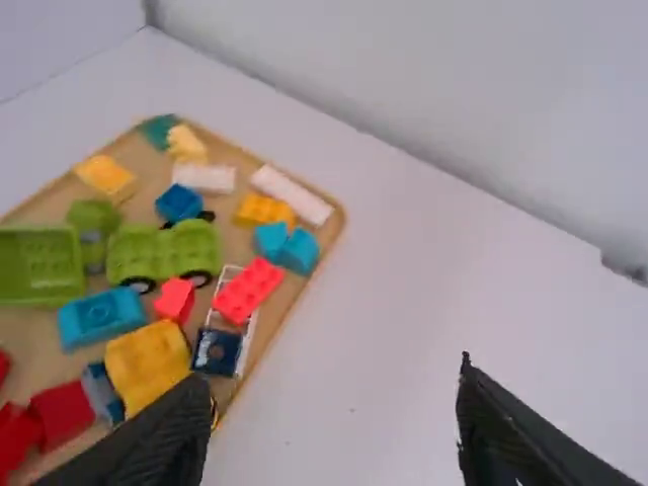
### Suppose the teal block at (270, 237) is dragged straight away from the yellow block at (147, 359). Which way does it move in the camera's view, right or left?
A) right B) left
A

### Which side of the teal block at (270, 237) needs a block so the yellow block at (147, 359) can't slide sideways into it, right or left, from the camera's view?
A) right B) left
B

